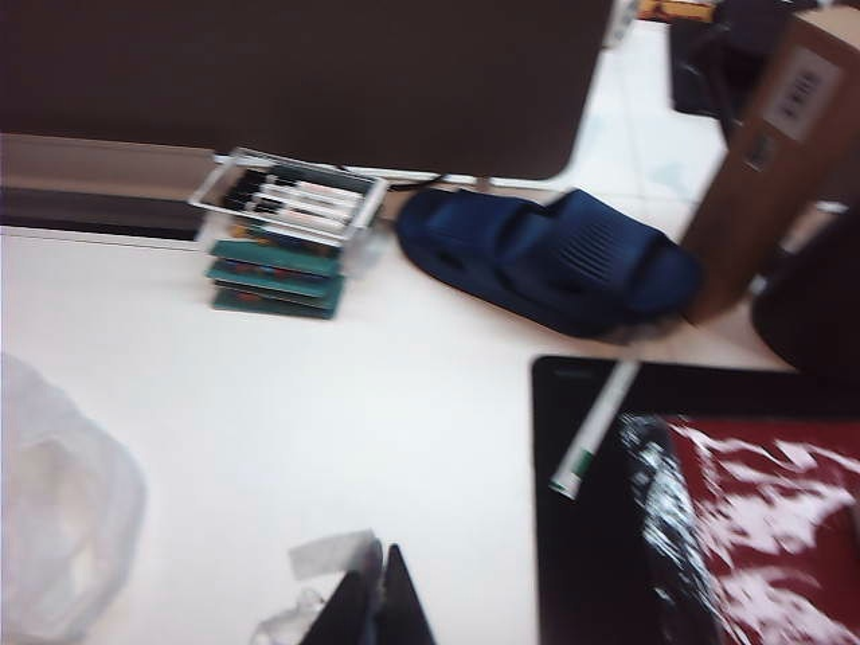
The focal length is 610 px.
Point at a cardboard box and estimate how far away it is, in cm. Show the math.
Pixel: (798, 131)
Edge pixels: (729, 142), (818, 187)
Size in the image = √((818 − 729)² + (187 − 142)²) = 100 px
Real size ≈ 8.3 cm
Distance = focal length × real size ÷ size in the image = 610 × 8.3 ÷ 100 = 50.6 cm
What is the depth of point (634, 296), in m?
0.56
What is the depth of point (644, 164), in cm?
80.2
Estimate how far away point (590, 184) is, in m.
0.77
